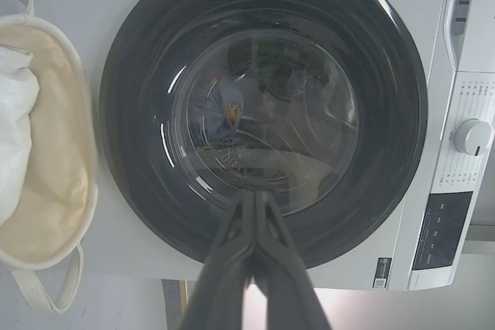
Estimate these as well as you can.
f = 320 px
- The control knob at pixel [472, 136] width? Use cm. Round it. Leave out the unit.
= 5
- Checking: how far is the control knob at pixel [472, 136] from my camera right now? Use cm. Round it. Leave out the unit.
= 45
